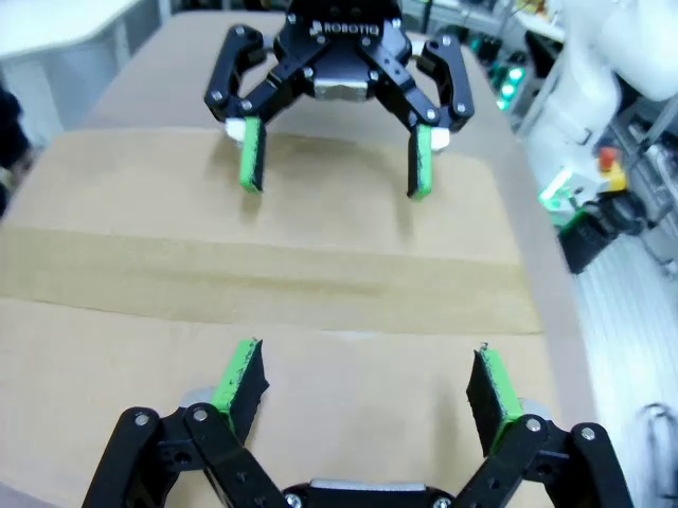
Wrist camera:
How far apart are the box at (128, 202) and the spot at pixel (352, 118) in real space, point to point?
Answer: ~0.316 m
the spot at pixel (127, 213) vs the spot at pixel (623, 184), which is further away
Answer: The spot at pixel (623, 184)
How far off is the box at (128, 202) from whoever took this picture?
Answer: ~0.212 m
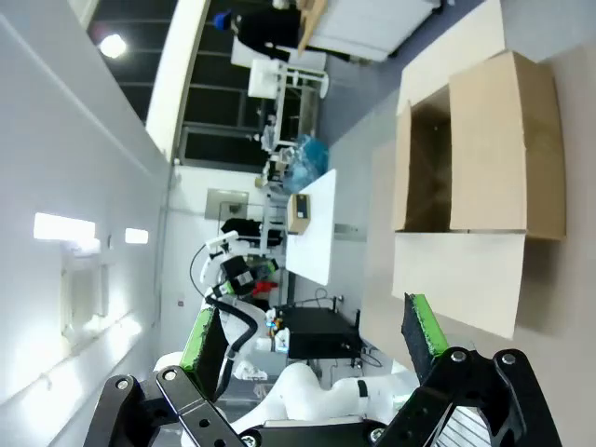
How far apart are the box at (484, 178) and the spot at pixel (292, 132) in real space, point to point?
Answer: ~5.229 m
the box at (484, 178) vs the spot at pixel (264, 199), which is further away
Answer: The spot at pixel (264, 199)
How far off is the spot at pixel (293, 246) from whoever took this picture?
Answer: ~2.329 m
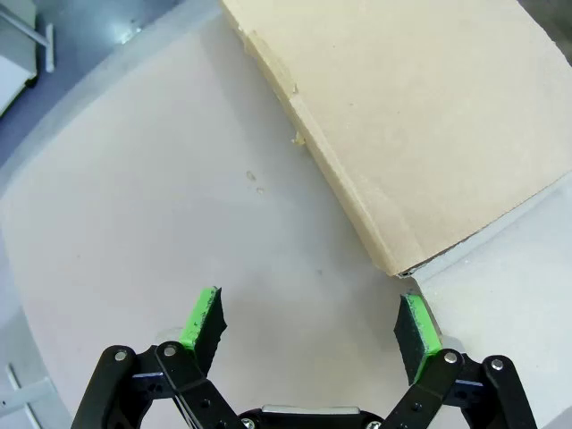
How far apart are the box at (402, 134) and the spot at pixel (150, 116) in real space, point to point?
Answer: ~0.234 m
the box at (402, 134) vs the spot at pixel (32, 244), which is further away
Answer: The spot at pixel (32, 244)
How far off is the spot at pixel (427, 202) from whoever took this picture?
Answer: ~0.125 m
